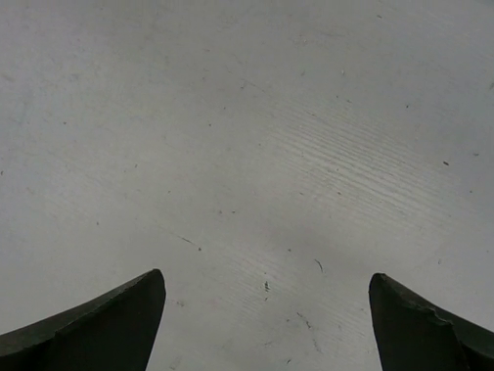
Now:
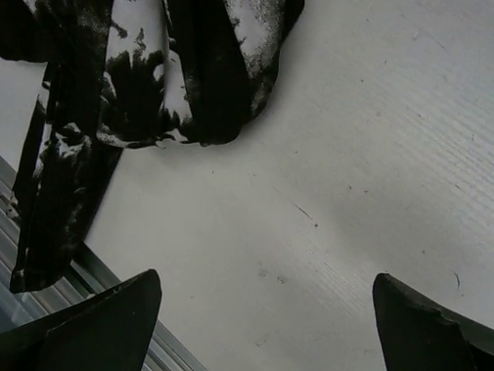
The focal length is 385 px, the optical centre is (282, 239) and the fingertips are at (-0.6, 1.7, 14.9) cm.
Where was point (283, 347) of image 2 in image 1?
[196, 362]
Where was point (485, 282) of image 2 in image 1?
[339, 261]
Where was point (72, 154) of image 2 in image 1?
out of view
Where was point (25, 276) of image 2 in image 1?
out of view
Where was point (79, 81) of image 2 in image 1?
out of view
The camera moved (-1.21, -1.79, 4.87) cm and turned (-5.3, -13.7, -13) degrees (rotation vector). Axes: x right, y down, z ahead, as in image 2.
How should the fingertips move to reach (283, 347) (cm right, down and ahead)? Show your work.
Match in image 1: (196, 362)
Lens distortion: small
With the camera's turn undone = (196, 362) rotated by (5.3, 13.7, 13) degrees = (270, 310)
Parallax in y = 310 - 347 = -37 px
Pixels from centre = 310 - 239 = 71 px
Depth = (focal length · move down - pixels from centre · move ahead) / parallax = (385 · (-1.79) - 71 · 4.87) / (-37) = (-689.15 - 345.77) / (-37) = -1034.92 / (-37) = 28.0 cm
Right of the camera = (x - centre x) · depth / focal length = (283 - 282) · 28.0 / 385 = 0.1 cm
Down from the camera = (y - centre y) · depth / focal length = (347 - 239) · 28.0 / 385 = 7.9 cm
From the fingertips = (right, down, depth) - fingertips = (0.1, 7.9, 28.0) - (-0.6, 1.7, 14.9) = (0.7, 6.2, 13.1) cm
Would closing now pinch that exact spot? no
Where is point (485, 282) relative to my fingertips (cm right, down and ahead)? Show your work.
Match in image 1: (339, 261)
Lens distortion: small
With the camera's turn undone = (339, 261) rotated by (5.3, 13.7, 13) degrees = (435, 250)
Parallax in x = 435 - 485 = -50 px
Pixels from centre = 435 - 282 = 153 px
Depth = (focal length · move right - pixels from centre · move ahead) / parallax = (385 · (-1.21) - 153 · 4.87) / (-50) = (-465.85 - 745.11) / (-50) = -1210.96 / (-50) = 24.2 cm
Right of the camera ≈ 13.0 cm
Down from the camera ≈ 2.7 cm
From the fingertips = (right, down, depth) - fingertips = (13.0, 2.7, 24.2) - (-0.6, 1.7, 14.9) = (13.6, 1.0, 9.3) cm
Would closing now pinch that exact spot? no
